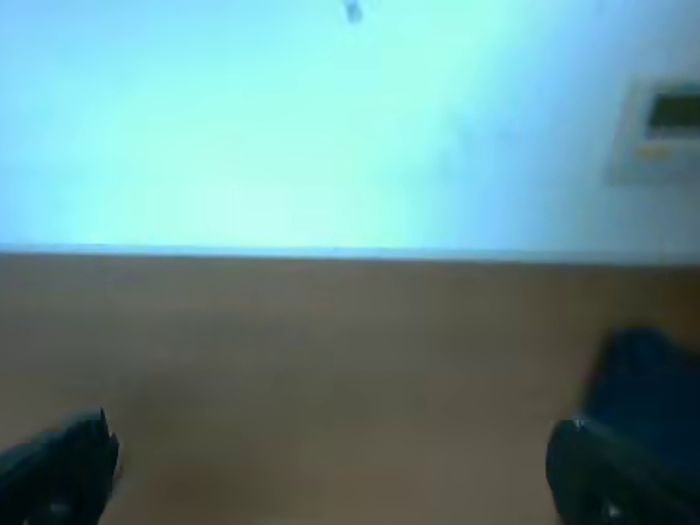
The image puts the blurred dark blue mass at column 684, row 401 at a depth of 47 cm.
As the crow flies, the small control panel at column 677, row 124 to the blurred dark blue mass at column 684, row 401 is 36 cm.
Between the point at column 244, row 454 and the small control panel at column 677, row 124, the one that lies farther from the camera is the small control panel at column 677, row 124.
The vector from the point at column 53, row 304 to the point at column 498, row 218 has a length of 62 cm.
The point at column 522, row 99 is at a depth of 61 cm.
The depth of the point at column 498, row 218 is 70 cm.
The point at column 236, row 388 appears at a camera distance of 49 cm.
